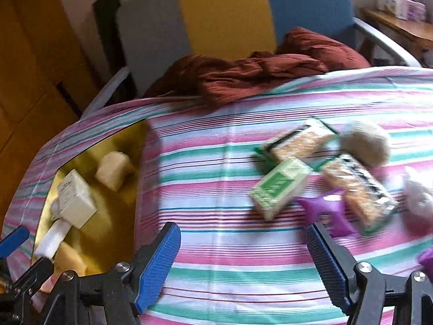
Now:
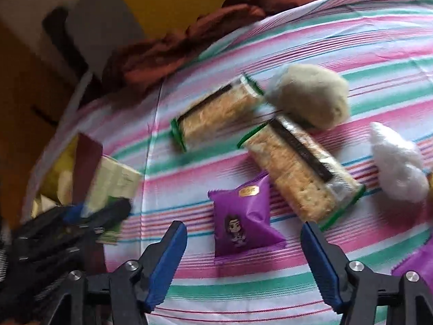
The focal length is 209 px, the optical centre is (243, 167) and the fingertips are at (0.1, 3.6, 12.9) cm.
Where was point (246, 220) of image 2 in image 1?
[335, 216]
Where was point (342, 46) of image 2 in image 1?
[383, 110]
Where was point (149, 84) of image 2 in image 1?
[227, 99]
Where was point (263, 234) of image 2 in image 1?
[344, 227]
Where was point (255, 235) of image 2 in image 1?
[339, 227]
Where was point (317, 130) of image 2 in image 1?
[369, 167]
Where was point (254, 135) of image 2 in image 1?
[328, 163]
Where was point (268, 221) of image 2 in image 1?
[345, 220]
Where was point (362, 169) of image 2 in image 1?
[395, 196]
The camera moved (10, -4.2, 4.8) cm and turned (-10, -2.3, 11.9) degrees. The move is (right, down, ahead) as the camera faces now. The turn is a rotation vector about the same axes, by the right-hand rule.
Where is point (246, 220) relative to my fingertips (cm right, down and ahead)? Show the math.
Same point in image 1: (335, 216)
Lens distortion: too large to triangulate
Depth ≈ 14.1 cm
Right of the camera = (x − centre x) × depth ÷ focal length = (246 − 243) × 14.1 ÷ 209 = 0.2 cm
Down from the camera = (y − centre y) × depth ÷ focal length = (220 − 167) × 14.1 ÷ 209 = 3.6 cm
Offset = (right, down, depth) − fingertips = (0.2, 3.6, 14.1) − (0.1, 3.6, 12.9) = (0.1, 0.0, 1.2) cm
Would the fingertips close on that exact spot? maybe
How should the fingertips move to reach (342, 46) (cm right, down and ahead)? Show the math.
Same point in image 1: (383, 110)
Lens distortion: too large to triangulate
Depth ≈ 21.7 cm
Right of the camera ≈ 13.0 cm
Down from the camera ≈ -15.9 cm
Offset = (right, down, depth) − fingertips = (13.0, -15.9, 21.7) − (0.1, 3.6, 12.9) = (12.9, -19.5, 8.8) cm
Would the fingertips close on that exact spot? no
